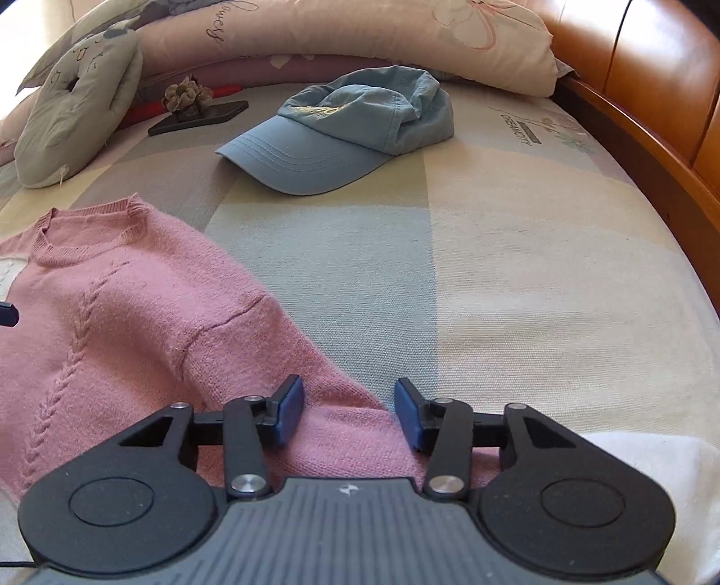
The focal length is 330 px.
Tell which is farther away: pixel (410,204) or pixel (433,378). -> The farther one is pixel (410,204).
So which is further, pixel (362,55) or pixel (411,504)? -> Pixel (362,55) is the more distant one.
Estimate the true distance between pixel (283,424) and pixel (273,70). -> roughly 24.0 inches
What's the distance from my viewpoint to pixel (273,70)? -> The camera is 18.9 inches from pixel (273,70).
What distance separates pixel (283,424) from the camera? -> It's 4.0 inches away.
